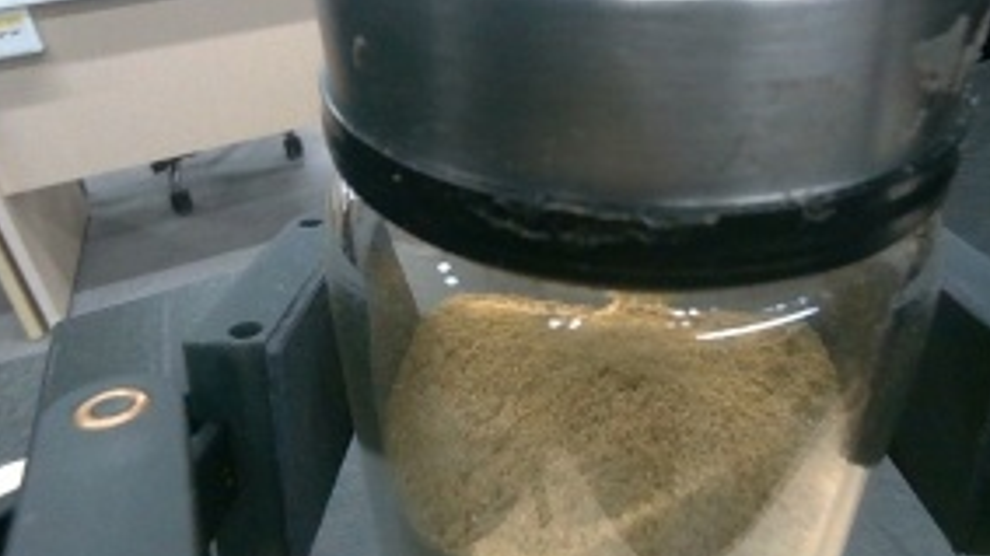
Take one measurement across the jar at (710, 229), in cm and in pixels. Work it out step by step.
Actual size ≈ 5.3 cm
Opposite edges: (334, 229), (935, 229)
Apparent size = 935 − 334 = 601 px
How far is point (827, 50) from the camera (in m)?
0.051
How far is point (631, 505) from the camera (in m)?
0.065
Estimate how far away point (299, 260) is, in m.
0.083
